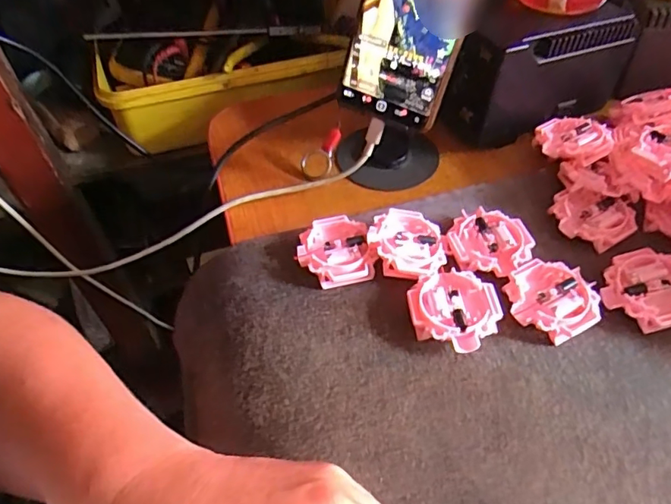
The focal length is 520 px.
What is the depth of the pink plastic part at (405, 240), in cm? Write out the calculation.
Opposite edges: (367, 243), (443, 243)
Real size ≈ 5.0 cm
Size in the image = 443 - 367 = 76 px
Distance from the camera = focal length * real size / size in the image = 520 * 5.0 / 76 = 34.2 cm
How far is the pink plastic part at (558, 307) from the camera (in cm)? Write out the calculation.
Opposite edges: (530, 260), (575, 336)
Real size ≈ 5.4 cm
Size in the image = sqrt((575 - 530)^2 + (336 - 260)^2) = 88 px
Distance from the camera = focal length * real size / size in the image = 520 * 5.4 / 88 = 31.9 cm
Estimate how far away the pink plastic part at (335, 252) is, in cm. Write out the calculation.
Opposite edges: (295, 253), (376, 253)
Real size ≈ 5.4 cm
Size in the image = 376 - 295 = 81 px
Distance from the camera = focal length * real size / size in the image = 520 * 5.4 / 81 = 34.7 cm
